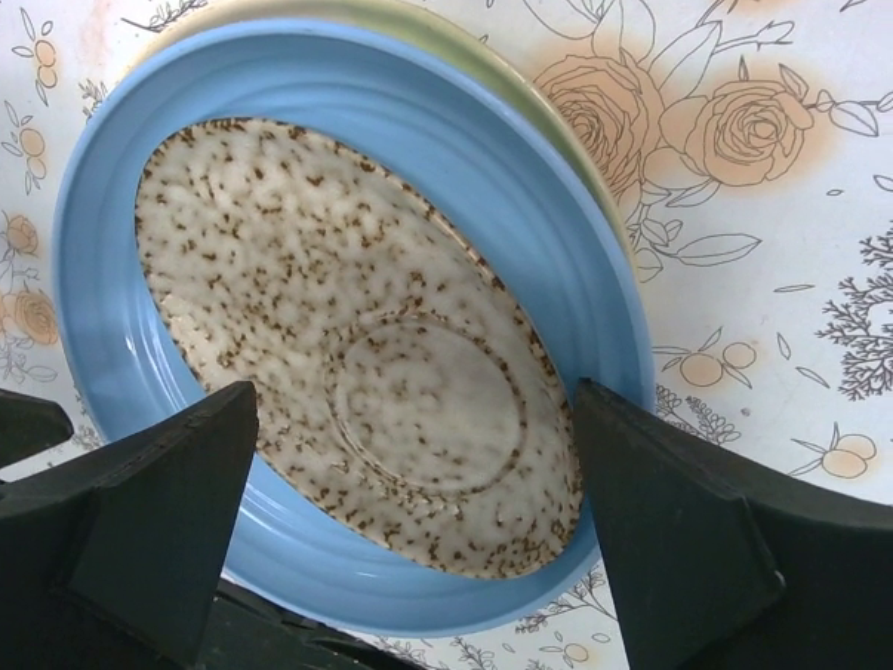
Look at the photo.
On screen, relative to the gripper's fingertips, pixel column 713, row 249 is higher.
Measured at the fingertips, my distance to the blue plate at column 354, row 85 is 3.3 inches.
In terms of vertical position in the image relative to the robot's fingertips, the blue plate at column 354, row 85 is further up.
